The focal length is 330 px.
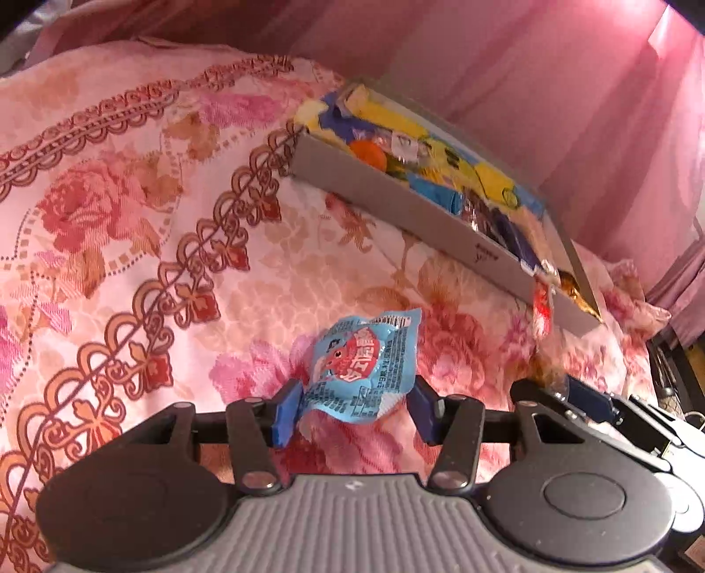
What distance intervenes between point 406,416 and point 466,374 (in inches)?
3.55

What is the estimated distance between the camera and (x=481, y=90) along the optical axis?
1.577 feet

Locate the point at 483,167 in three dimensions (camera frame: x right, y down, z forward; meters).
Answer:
(0.189, -0.205, 0.424)

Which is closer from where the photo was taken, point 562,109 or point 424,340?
point 424,340

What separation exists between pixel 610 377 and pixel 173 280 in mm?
485

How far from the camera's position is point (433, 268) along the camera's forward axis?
26.1 cm

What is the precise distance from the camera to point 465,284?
268 mm

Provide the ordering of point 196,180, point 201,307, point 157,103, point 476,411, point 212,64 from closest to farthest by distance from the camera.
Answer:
1. point 476,411
2. point 201,307
3. point 196,180
4. point 157,103
5. point 212,64

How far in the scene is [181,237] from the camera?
7.38 inches

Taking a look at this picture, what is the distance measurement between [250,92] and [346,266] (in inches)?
9.27

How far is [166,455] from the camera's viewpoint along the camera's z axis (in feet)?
0.202

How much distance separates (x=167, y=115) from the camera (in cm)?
23.0

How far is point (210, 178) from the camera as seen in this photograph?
215 mm

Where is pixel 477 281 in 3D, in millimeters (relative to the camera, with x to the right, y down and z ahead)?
(107, -21, 272)

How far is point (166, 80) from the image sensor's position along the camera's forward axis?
257mm

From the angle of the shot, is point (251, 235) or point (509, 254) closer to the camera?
point (251, 235)

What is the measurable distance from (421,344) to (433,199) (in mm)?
120

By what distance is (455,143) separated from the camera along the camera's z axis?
1.363 ft

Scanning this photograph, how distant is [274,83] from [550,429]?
397 mm

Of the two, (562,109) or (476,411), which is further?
(562,109)

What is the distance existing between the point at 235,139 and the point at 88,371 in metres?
0.199

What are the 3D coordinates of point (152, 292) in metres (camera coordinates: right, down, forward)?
(-0.114, -0.008, 0.158)

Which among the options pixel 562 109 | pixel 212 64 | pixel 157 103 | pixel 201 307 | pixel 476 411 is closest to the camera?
pixel 476 411
